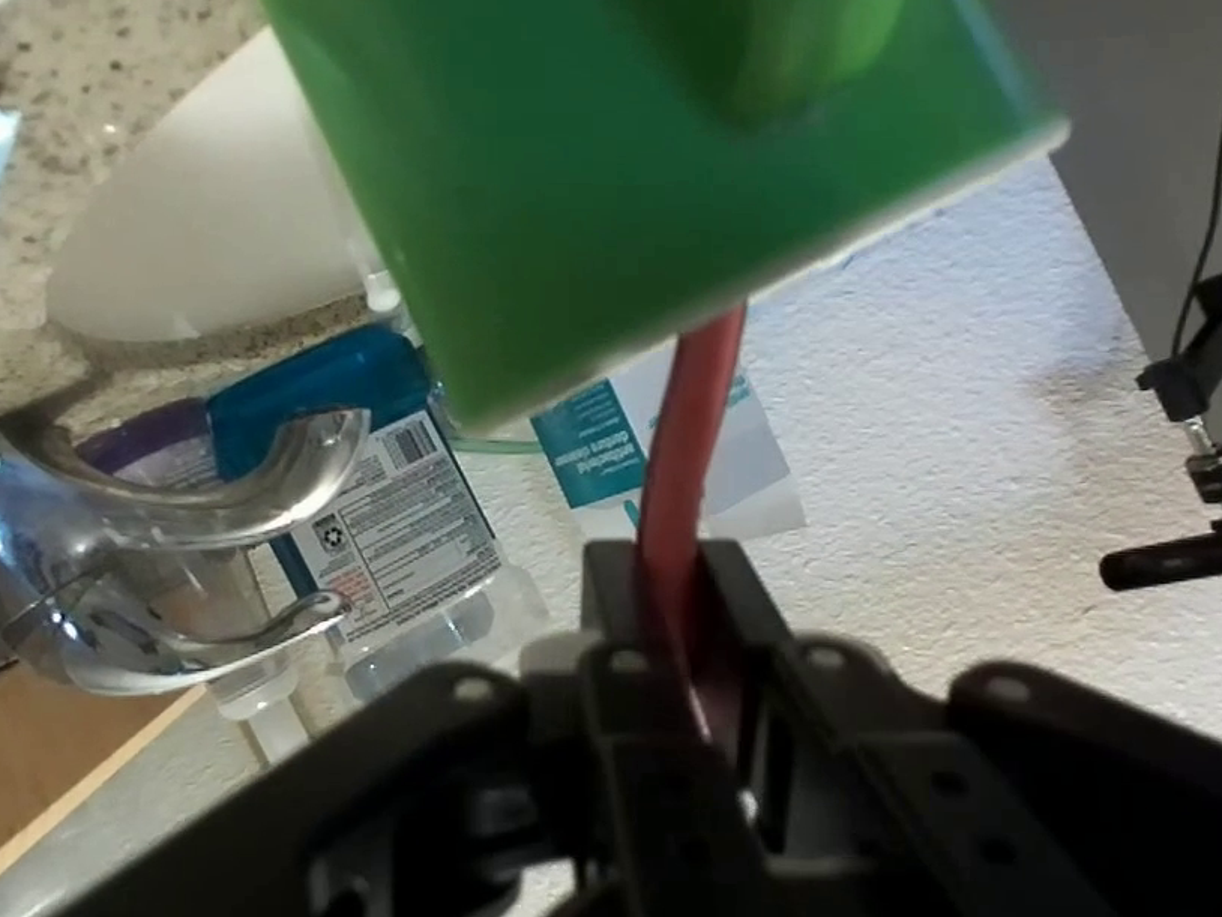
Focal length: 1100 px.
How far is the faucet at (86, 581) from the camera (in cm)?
40.2
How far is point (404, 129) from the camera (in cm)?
11.1
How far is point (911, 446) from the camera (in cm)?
87.1
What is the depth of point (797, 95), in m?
0.098
